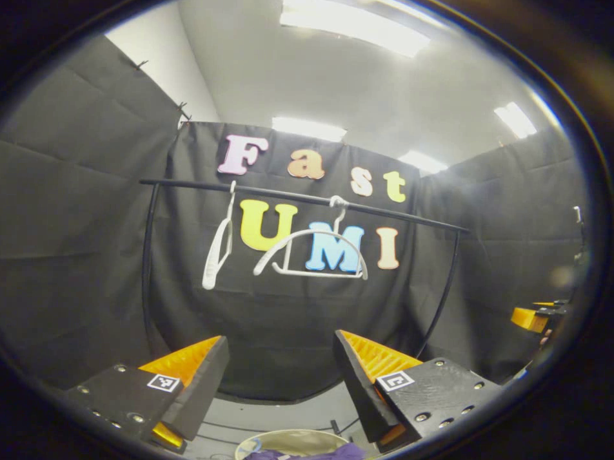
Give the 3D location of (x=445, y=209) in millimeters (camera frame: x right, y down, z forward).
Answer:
(885, -142, 1074)

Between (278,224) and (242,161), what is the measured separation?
21.65 inches

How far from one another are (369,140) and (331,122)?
30.24 inches

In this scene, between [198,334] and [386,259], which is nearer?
[198,334]

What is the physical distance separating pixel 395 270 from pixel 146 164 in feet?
5.65

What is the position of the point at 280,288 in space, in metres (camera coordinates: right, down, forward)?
(-0.133, 0.360, 1.055)

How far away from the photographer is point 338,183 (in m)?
1.40

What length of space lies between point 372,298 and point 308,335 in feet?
1.51

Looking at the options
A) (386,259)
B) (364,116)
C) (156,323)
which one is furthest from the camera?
(364,116)

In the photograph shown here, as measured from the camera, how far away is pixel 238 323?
3.195 feet

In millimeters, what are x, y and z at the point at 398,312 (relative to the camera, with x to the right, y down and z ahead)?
(657, 629, 1218)

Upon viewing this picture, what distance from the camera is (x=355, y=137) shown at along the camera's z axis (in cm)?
317.6

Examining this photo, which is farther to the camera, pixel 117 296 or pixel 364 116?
pixel 364 116

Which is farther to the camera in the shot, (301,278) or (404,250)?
(404,250)

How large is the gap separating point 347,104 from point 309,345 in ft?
10.38

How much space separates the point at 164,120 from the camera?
37.39 inches

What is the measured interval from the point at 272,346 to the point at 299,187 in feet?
3.74

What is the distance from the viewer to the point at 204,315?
0.94 meters

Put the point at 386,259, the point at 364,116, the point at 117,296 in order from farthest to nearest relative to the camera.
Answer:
the point at 364,116
the point at 386,259
the point at 117,296

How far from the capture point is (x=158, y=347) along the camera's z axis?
796 mm

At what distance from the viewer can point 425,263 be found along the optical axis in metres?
1.20

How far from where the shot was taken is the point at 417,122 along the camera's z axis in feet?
7.75

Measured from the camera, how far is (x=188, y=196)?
1024mm
